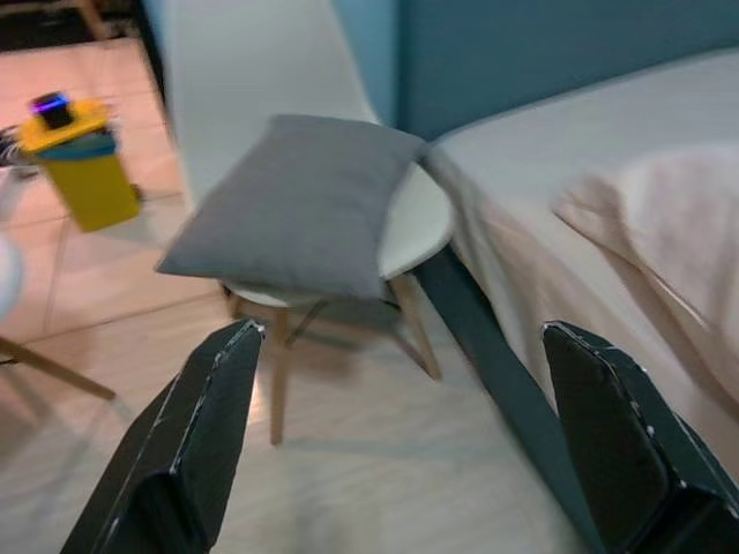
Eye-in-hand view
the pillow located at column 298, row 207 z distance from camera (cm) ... 60.4
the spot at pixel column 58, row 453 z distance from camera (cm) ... 89.5
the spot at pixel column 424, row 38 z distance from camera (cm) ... 81.2
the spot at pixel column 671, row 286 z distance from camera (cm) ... 51.1
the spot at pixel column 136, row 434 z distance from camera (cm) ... 7.3
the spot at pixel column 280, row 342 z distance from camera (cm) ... 77.3
